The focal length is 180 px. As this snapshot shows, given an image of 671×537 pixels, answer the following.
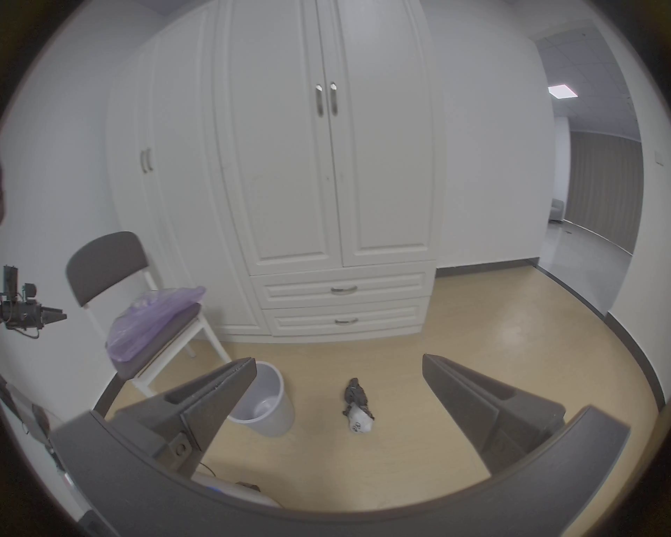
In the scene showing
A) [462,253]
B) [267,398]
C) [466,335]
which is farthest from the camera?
[462,253]

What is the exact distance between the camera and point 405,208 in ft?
1.983

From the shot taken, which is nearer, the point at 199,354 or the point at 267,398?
the point at 267,398

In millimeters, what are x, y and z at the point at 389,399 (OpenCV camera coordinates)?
(221, 526, 622)

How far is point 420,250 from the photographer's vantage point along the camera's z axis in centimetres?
67.6

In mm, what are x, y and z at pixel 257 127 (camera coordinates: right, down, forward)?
(-259, -469, 473)

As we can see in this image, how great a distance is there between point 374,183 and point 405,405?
84.0cm

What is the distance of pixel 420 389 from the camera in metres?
0.633

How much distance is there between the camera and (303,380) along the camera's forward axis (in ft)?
2.427

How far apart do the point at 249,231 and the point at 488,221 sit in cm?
161.4

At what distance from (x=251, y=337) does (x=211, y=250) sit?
0.524 meters

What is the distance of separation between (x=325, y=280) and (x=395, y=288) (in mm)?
304

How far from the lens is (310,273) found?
725 millimetres

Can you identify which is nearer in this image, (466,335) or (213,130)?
(213,130)

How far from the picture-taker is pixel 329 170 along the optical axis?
54.9cm

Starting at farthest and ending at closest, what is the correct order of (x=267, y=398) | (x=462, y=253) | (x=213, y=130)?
(x=462, y=253), (x=267, y=398), (x=213, y=130)

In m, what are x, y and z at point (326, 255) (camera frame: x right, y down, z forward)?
(-0.033, -0.052, 0.691)

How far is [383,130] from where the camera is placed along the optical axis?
483mm

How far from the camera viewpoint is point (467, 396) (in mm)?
52

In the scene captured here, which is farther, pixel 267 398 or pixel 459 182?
pixel 459 182

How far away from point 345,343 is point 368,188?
74.9 centimetres

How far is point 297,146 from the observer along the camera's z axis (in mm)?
510

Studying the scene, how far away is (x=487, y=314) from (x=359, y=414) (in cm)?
100.6
